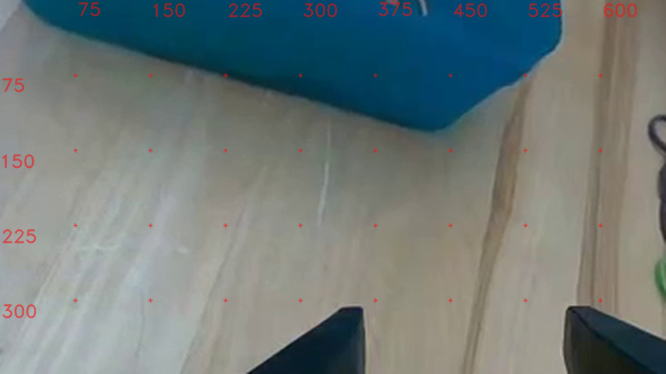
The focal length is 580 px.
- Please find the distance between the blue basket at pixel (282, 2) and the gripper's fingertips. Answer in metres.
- 0.121 m
